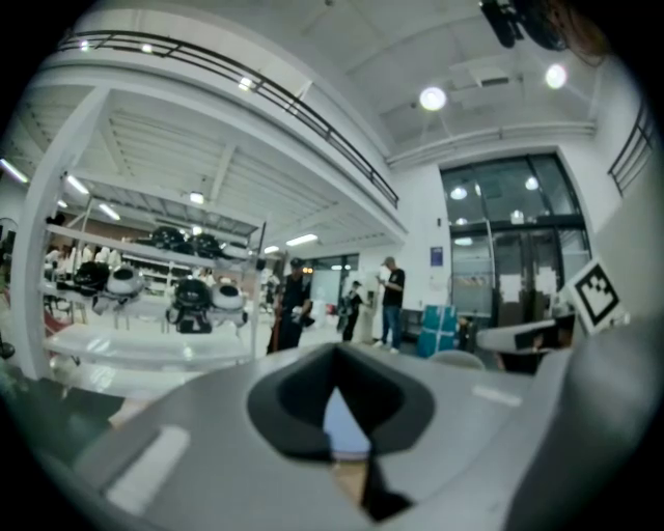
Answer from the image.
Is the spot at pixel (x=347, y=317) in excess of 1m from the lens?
Yes.
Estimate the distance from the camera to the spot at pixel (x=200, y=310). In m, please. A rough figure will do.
Around 0.9m.
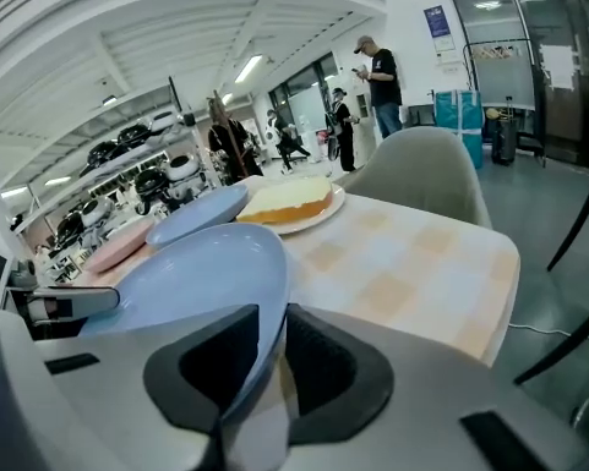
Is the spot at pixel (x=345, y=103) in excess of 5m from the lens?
No.
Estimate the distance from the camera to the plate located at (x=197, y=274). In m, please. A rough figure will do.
Around 0.2m.
